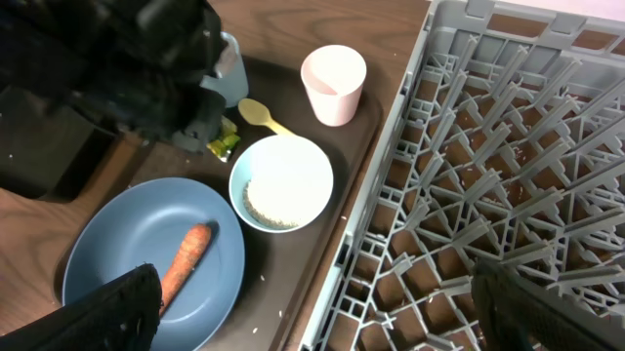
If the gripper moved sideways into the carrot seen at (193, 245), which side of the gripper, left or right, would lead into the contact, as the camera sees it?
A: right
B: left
B
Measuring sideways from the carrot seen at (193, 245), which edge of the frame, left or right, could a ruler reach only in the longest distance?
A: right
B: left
A
